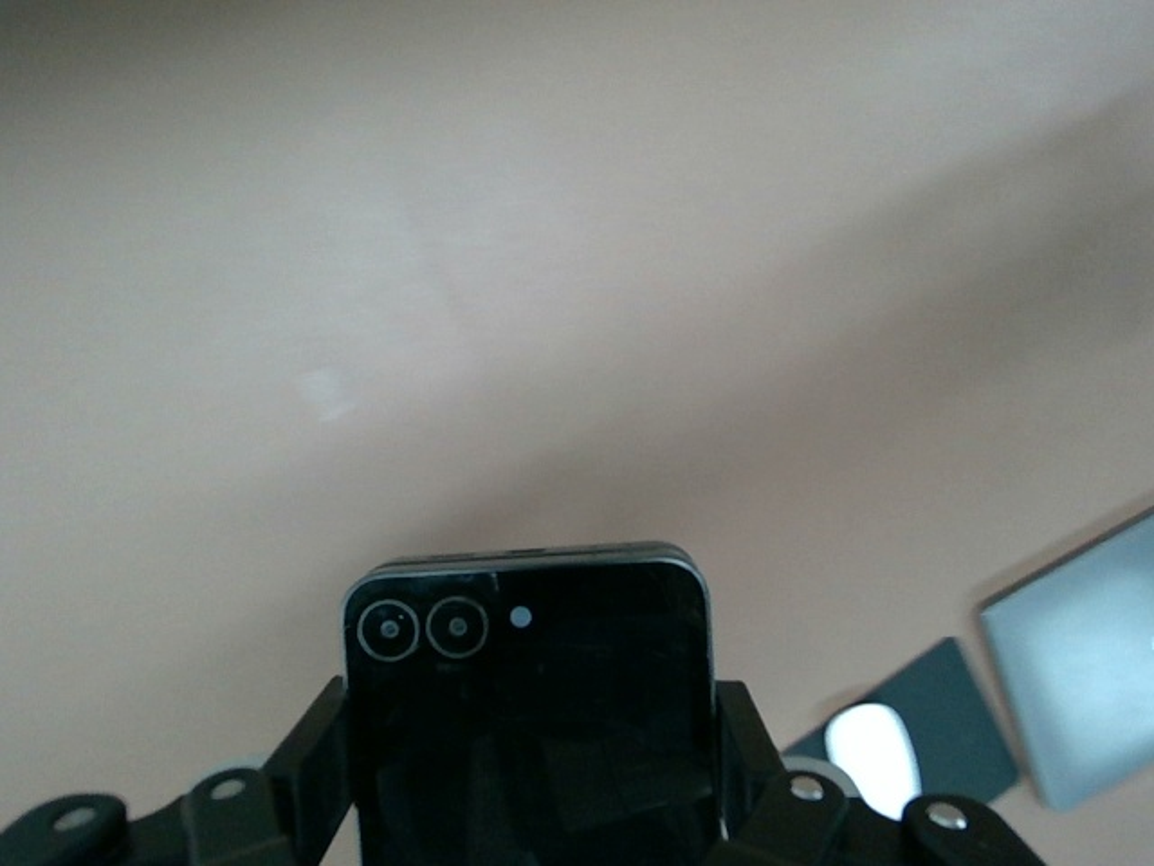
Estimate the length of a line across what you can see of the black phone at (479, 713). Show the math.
True size: about 6.9 cm
Opposite edges: (351, 719), (715, 702)
Size in pixels = sqrt((715 - 351)^2 + (719 - 702)^2) = 364 px
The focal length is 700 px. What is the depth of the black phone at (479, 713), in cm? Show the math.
Distance from the camera = focal length * true size / size in pixels = 700 * 6.9 / 364 = 13.3 cm
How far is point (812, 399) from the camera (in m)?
0.500
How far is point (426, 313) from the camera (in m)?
0.441
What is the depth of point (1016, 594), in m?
0.548
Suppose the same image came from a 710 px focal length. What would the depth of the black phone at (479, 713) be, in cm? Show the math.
Distance from the camera = focal length * true size / size in pixels = 710 * 6.9 / 364 = 13.5 cm
